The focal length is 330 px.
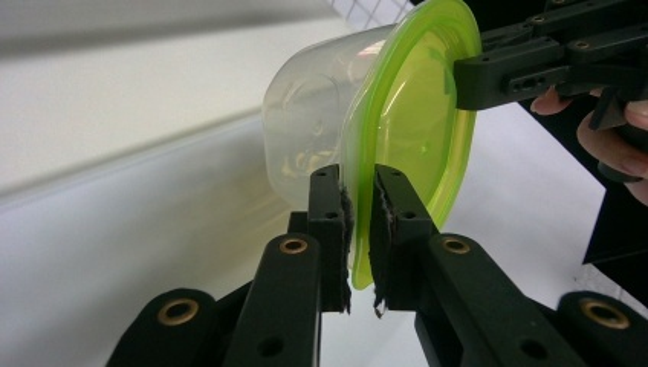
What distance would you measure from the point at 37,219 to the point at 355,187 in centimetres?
16.0

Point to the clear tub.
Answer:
(312, 115)

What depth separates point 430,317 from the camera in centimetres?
7.2

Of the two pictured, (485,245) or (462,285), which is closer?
(462,285)

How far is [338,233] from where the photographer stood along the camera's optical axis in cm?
7.8

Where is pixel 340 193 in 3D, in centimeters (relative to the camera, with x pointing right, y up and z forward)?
(0.4, -0.3, 9.1)

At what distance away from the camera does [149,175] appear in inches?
7.60

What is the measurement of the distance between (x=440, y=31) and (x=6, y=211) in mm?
207

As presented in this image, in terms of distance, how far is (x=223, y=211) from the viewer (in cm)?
20.0

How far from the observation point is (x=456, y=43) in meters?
0.130

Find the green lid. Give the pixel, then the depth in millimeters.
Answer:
(413, 129), 142 millimeters

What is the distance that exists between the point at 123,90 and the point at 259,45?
117 mm

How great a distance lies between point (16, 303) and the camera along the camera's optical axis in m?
0.140

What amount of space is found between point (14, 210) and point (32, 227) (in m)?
0.012

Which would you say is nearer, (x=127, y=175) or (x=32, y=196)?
(x=32, y=196)

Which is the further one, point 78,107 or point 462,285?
point 78,107

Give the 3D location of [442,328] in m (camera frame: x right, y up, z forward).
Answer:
(0.024, -0.030, 0.068)

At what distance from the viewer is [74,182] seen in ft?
0.569

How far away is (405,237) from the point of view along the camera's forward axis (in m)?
0.077
